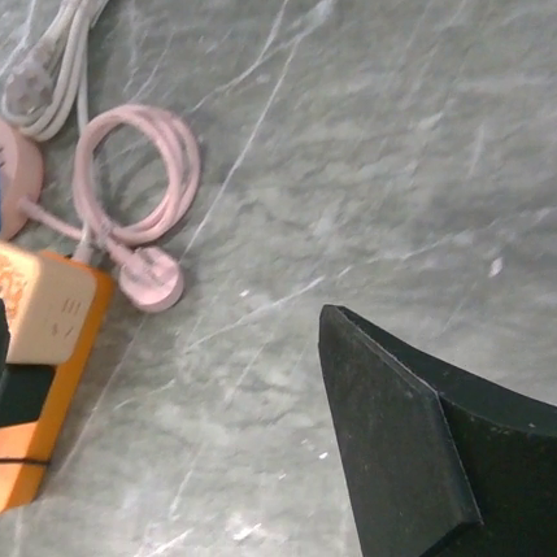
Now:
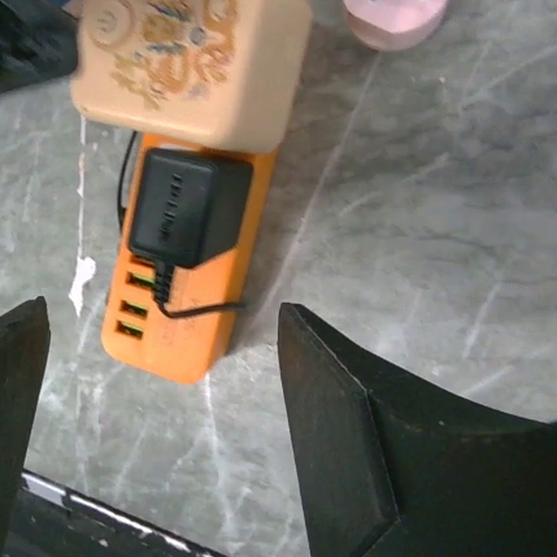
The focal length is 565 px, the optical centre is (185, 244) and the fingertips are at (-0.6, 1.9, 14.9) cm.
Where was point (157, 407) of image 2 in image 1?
out of view
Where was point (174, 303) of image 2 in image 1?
out of view
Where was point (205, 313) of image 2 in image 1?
[10, 463]
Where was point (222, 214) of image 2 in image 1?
[15, 399]
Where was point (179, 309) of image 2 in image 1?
out of view
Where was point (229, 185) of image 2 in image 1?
[21, 382]
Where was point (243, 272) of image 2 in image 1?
[50, 439]
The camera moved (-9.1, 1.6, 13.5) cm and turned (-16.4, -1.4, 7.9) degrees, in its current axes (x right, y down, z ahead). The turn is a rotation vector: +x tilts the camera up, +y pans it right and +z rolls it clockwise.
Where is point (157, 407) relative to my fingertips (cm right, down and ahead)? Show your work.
Same point in image 1: out of view, so can't triangulate
Depth ≈ 28.5 cm
Right of the camera = (x − centre x) × depth / focal length = (157 − 185) × 28.5 / 565 = -1.4 cm
Down from the camera = (y − centre y) × depth / focal length = (407 − 244) × 28.5 / 565 = 8.2 cm
Offset = (right, down, depth) − fingertips = (-1.4, 8.2, 28.5) − (-0.6, 1.9, 14.9) = (-0.8, 6.3, 13.6) cm
Would the fingertips close on that exact spot? no
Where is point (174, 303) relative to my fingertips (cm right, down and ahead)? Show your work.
Same point in image 1: out of view, so can't triangulate
Depth ≈ 21.9 cm
Right of the camera = (x − centre x) × depth / focal length = (174 − 185) × 21.9 / 565 = -0.4 cm
Down from the camera = (y − centre y) × depth / focal length = (303 − 244) × 21.9 / 565 = 2.3 cm
Offset = (right, down, depth) − fingertips = (-0.4, 2.3, 21.9) − (-0.6, 1.9, 14.9) = (0.2, 0.4, 7.0) cm
Would the fingertips close on that exact spot? no
